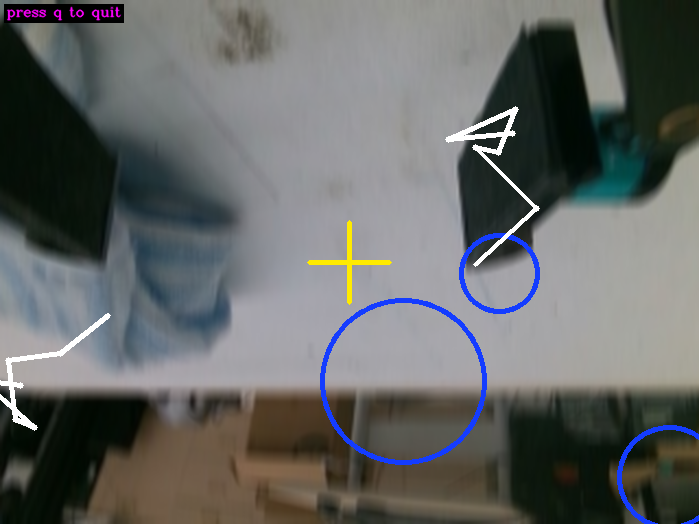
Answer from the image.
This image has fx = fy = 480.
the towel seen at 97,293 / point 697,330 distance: 31 cm.
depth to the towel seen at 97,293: 18 cm.
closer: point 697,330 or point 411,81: Point 411,81.
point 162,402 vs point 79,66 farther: Point 162,402.
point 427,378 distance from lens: 39 cm.
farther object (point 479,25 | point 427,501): Point 427,501.
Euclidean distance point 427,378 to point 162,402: 247 cm.
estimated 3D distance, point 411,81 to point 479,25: 3 cm.
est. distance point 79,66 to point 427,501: 161 cm.
